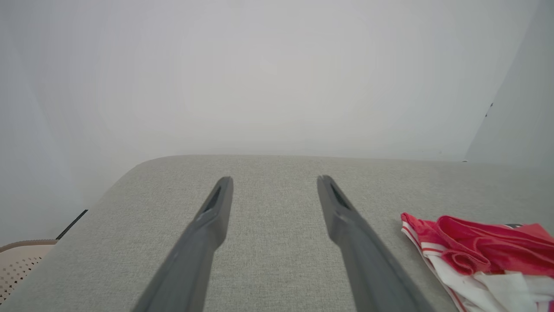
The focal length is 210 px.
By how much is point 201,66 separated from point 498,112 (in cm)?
87.1

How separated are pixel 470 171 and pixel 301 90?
40.3 centimetres

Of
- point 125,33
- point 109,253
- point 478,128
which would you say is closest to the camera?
point 109,253

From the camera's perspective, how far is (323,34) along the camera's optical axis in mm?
484

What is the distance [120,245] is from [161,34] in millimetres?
435

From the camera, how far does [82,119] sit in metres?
0.538

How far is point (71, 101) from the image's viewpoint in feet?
1.687

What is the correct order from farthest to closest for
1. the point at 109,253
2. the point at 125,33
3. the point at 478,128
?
1. the point at 478,128
2. the point at 125,33
3. the point at 109,253

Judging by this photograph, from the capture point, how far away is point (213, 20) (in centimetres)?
45.7

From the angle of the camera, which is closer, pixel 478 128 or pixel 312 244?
pixel 312 244

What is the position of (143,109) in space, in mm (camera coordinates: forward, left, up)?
(540, 345, 102)

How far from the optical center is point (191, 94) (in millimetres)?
532

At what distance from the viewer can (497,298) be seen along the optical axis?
192 mm

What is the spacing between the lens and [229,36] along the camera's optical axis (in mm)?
474

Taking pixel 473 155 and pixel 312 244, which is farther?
pixel 473 155

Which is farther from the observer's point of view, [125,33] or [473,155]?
[473,155]

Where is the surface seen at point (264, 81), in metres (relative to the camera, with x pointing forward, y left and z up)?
(0.528, 0.031, 0.169)

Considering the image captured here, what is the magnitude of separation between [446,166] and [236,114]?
0.491 meters

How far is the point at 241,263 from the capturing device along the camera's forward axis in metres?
0.234

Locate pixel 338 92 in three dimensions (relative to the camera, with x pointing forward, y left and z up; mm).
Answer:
(551, -161, 149)

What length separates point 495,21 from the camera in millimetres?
486

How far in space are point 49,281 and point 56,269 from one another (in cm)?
1.6

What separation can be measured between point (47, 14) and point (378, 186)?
76.6 centimetres
